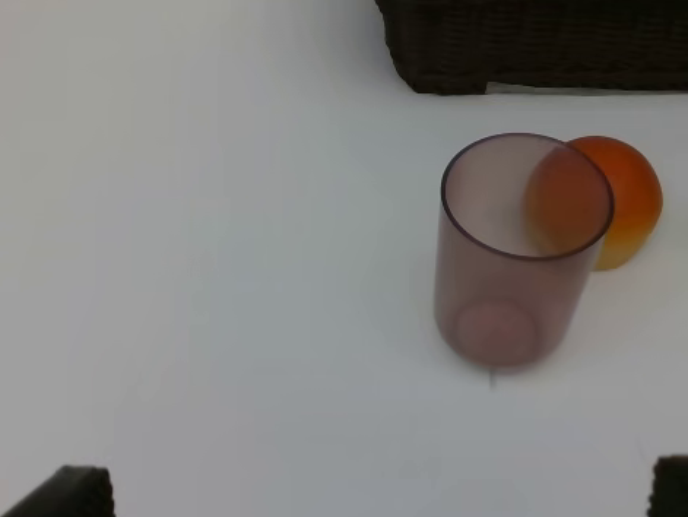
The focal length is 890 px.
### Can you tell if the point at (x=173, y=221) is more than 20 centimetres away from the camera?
yes

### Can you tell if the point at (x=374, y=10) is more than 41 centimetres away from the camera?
yes

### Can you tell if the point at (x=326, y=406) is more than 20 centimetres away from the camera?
yes

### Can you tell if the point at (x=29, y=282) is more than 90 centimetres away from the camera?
no

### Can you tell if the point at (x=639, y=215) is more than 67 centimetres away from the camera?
no

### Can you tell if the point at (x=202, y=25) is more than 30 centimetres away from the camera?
yes

